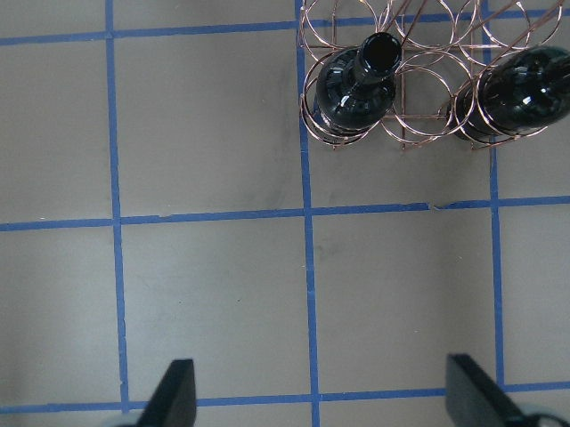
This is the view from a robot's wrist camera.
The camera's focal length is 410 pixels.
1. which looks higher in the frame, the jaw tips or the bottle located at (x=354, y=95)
the bottle located at (x=354, y=95)
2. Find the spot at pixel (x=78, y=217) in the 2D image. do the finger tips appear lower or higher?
lower
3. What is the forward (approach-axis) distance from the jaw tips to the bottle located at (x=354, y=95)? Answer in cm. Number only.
19.1
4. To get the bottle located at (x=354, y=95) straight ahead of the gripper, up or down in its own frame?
up
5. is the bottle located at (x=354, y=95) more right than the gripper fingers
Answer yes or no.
yes
